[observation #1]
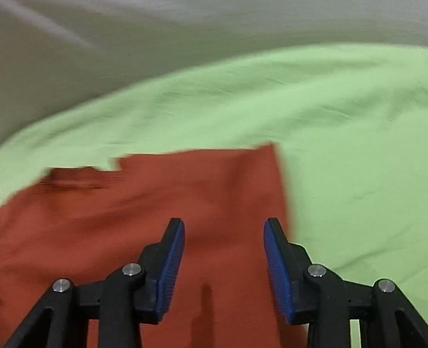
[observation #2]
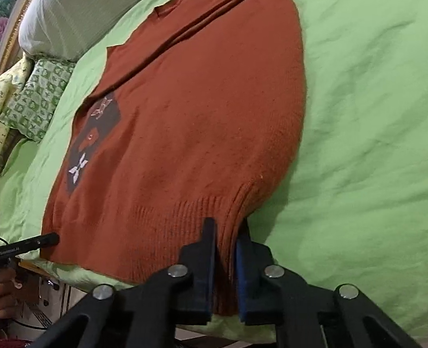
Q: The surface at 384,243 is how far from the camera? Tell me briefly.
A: It's about 77 mm away.
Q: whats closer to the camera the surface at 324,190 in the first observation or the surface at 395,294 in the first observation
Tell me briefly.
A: The surface at 395,294 in the first observation, it seems.
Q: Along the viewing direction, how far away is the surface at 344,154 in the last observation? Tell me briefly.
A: The surface at 344,154 in the last observation sits about 106 mm away.
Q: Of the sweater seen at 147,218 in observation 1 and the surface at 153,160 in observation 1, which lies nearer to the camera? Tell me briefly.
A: The closer one is the sweater seen at 147,218 in observation 1.
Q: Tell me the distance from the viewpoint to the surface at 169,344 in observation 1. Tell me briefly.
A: Around 137 mm.
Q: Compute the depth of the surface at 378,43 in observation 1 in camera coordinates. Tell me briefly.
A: The depth is 297 mm.
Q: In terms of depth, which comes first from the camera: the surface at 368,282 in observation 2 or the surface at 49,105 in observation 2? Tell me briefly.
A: The nearer one is the surface at 368,282 in observation 2.
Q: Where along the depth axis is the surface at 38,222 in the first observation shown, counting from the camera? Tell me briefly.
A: It's roughly 240 mm from the lens.
